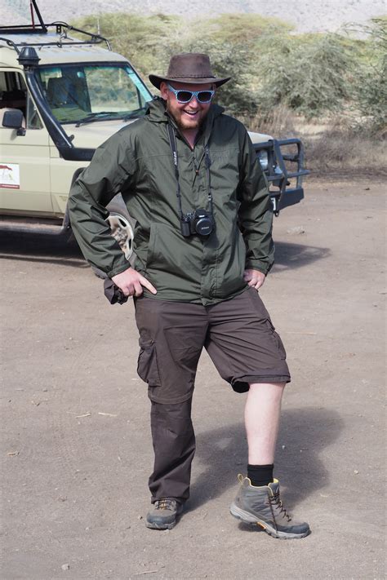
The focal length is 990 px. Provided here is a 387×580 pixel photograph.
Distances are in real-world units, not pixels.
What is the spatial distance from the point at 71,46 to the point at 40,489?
6741mm

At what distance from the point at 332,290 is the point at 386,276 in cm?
80

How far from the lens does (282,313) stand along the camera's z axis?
26.1 feet

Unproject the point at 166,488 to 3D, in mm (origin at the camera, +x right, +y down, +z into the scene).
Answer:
(-117, 850, 4246)

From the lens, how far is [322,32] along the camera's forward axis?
55.1 metres

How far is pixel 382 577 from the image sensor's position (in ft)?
12.4

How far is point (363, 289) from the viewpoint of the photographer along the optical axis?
8773 mm

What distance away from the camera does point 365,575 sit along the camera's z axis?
378 cm

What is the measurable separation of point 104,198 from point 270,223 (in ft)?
2.49

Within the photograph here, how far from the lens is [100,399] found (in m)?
5.96

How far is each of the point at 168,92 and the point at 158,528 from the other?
182 centimetres

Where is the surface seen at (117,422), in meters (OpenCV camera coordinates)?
(-0.42, 0.75, 5.56)

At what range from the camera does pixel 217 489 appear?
4.65m

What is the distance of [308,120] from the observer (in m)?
21.7

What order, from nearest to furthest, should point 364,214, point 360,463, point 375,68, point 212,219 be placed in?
1. point 212,219
2. point 360,463
3. point 364,214
4. point 375,68

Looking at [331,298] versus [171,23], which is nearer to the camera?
[331,298]

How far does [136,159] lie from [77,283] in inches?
200

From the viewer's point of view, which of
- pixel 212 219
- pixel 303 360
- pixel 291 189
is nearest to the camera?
pixel 212 219

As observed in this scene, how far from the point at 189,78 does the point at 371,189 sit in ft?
34.9

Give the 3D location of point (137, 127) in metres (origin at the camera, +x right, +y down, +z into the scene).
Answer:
(-0.23, -0.67, 4.06)

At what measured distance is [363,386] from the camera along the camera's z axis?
243 inches

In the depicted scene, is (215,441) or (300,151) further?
(300,151)

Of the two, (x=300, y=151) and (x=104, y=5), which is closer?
(x=300, y=151)
